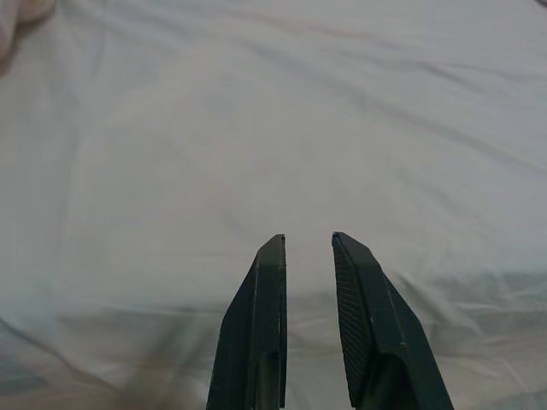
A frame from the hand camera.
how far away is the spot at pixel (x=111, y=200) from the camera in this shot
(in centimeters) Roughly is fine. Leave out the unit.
22
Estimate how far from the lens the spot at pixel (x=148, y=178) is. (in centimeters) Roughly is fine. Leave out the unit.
24
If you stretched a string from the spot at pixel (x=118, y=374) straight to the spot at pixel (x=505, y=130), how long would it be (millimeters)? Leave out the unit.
391
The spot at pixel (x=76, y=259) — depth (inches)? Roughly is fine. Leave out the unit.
8
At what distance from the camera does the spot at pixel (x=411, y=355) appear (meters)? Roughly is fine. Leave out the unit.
0.06
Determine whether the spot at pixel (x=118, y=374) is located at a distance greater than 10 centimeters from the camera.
yes
